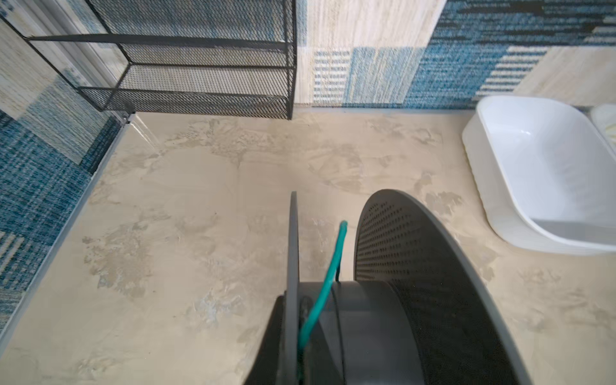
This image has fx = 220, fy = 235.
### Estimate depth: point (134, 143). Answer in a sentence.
It's about 434 millimeters away.

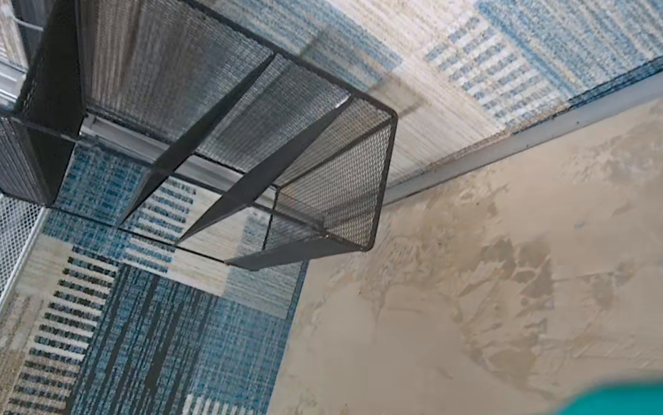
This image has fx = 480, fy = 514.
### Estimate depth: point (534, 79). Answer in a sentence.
It's about 377 millimeters away.

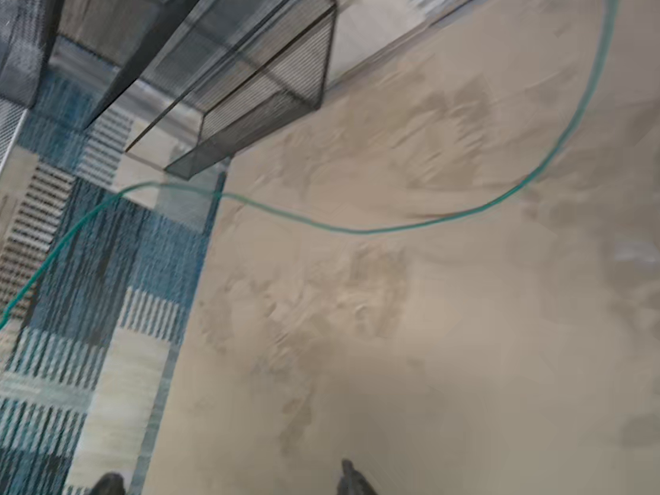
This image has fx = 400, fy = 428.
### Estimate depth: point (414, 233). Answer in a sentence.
It's about 385 millimeters away.

